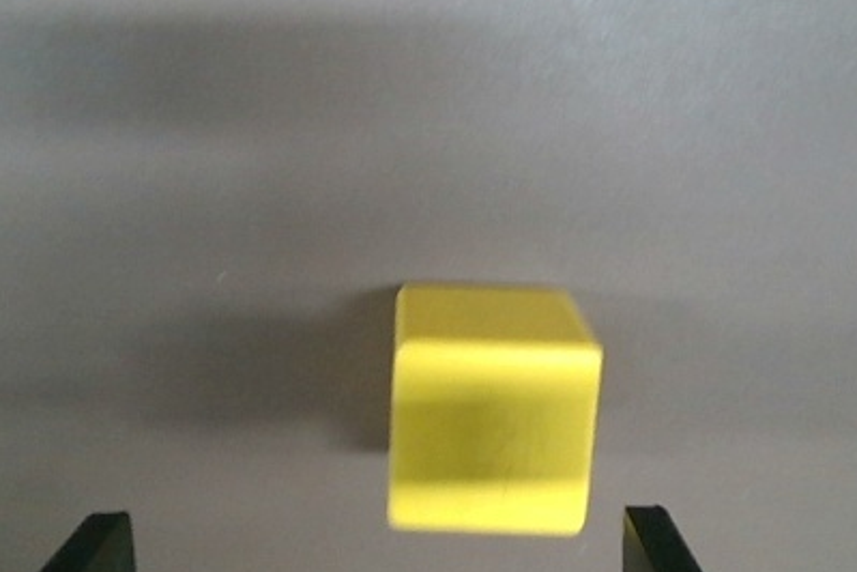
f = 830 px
the block seen at <499, 362> relative offset (hand frame): 2.6 centimetres right, 2.3 centimetres up and 3.7 centimetres forward
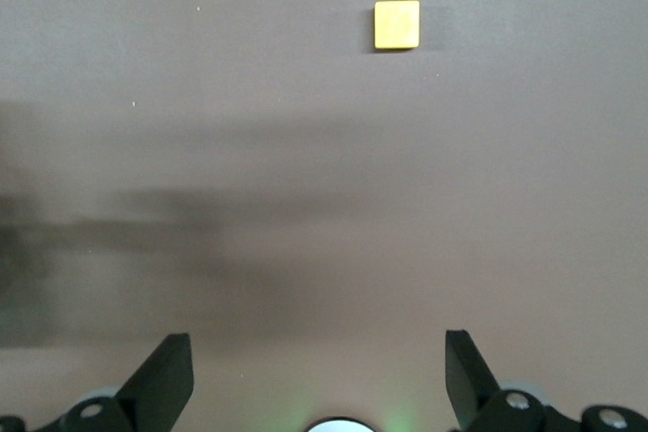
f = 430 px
the block seen at <395, 17> relative offset (hand frame): 6.8 centimetres right, 20.5 centimetres up and 34.3 centimetres forward
